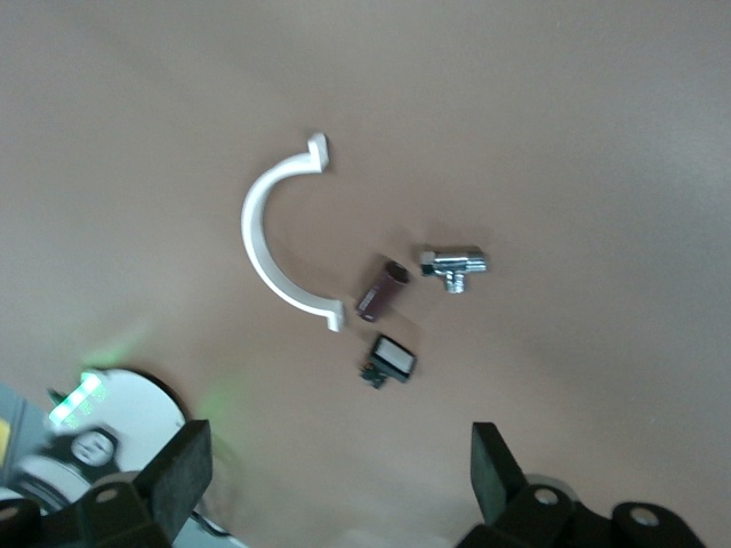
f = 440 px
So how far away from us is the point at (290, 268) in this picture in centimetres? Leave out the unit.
47.6
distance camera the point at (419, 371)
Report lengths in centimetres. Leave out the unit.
49.8
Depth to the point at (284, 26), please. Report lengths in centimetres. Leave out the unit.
36.3
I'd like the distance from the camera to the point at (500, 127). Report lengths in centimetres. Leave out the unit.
35.8
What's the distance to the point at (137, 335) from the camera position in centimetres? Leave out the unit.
58.9
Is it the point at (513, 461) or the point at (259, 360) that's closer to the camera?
point at (513, 461)
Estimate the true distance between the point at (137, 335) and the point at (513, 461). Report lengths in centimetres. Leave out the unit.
58.3
